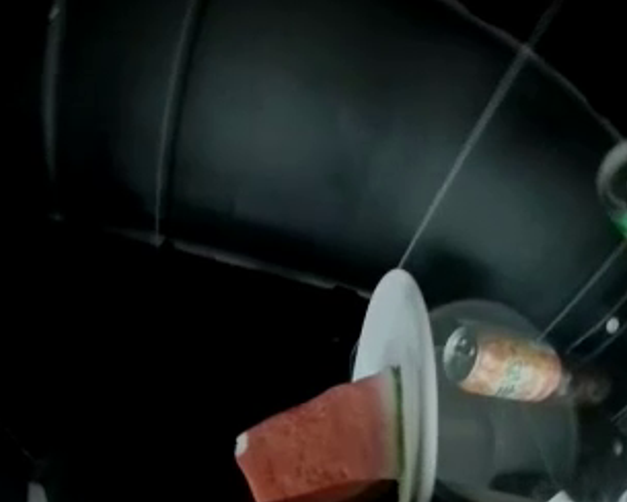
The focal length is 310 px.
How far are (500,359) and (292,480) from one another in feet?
0.670

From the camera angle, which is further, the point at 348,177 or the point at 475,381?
the point at 348,177

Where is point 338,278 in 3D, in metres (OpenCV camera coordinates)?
(0.025, 0.028, 0.326)

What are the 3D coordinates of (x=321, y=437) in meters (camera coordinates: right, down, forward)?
(0.000, 0.073, 0.111)

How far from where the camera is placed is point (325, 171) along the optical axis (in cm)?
27.6

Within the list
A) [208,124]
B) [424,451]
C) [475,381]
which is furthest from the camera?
[208,124]

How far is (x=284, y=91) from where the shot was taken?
247 millimetres

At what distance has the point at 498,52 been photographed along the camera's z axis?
0.209m

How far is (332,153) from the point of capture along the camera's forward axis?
26.8 cm

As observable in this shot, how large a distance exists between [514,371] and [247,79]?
1.072 ft

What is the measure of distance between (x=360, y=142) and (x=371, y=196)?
48 mm

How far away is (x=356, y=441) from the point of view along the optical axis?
0.107 m

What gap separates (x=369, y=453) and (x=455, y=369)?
0.554 ft

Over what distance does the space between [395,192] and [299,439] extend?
0.226 meters

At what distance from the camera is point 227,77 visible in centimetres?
24.4

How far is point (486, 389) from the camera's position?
22.0 cm

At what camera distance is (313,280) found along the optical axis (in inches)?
12.71

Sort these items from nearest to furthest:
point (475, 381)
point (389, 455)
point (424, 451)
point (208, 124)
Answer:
point (424, 451), point (389, 455), point (475, 381), point (208, 124)

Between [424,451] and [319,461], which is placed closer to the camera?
[424,451]

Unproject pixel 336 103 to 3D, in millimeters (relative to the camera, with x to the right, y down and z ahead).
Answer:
(13, -116, 248)

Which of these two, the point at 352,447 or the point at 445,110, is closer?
the point at 352,447

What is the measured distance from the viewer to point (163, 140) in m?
0.270

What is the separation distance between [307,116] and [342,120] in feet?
0.090
